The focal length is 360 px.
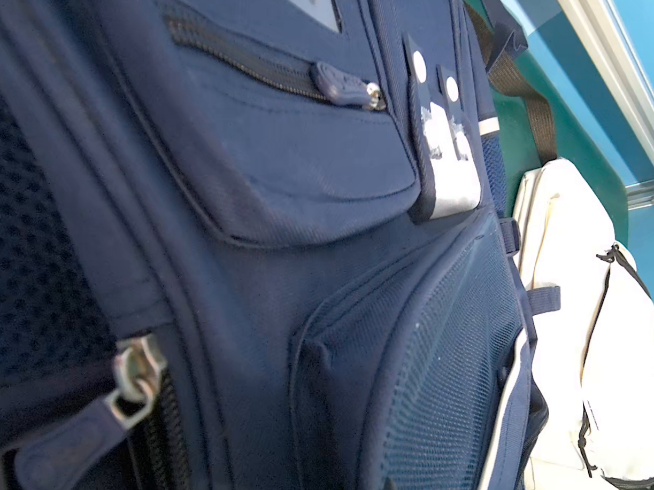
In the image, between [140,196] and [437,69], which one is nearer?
[140,196]

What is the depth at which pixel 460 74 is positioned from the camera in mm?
206

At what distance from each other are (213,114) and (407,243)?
89 millimetres

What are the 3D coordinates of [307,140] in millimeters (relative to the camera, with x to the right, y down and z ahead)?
(-5, -28, 107)

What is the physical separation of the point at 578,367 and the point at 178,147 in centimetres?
45.4

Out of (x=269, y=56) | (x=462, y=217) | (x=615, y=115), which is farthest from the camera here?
(x=615, y=115)

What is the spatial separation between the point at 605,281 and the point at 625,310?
0.058 meters

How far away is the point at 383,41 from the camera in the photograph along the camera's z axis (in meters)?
0.157

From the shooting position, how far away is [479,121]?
0.218m

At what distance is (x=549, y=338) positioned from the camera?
339 millimetres

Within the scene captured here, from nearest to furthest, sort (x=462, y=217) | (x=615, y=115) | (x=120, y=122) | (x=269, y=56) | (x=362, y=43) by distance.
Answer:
(x=120, y=122)
(x=269, y=56)
(x=362, y=43)
(x=462, y=217)
(x=615, y=115)

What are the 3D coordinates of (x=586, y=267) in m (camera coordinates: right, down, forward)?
(0.306, 0.026, 0.390)

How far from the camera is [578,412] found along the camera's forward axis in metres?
0.358

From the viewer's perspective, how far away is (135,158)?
76mm

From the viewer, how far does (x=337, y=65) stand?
130mm

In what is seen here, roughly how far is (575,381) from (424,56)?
37.1 cm

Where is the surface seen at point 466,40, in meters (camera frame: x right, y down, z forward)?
(0.087, -0.118, 0.220)

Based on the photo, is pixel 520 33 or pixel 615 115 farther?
pixel 615 115

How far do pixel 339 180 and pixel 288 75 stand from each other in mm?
31

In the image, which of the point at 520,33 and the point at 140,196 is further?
the point at 520,33

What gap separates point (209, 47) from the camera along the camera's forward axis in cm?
8.9

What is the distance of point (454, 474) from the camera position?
12.5 cm
